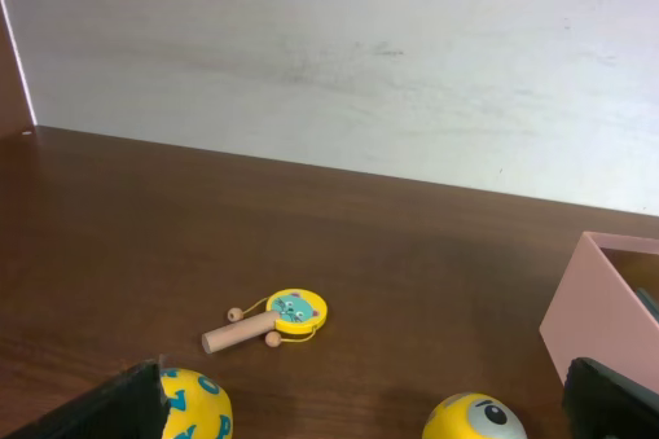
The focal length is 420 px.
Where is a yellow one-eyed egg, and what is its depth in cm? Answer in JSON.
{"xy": [473, 433], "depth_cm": 21.6}
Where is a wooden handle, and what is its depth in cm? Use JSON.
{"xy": [228, 336], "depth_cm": 30.3}
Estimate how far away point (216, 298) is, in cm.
35.8
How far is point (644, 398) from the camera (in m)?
0.07
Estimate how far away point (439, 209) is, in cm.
55.3
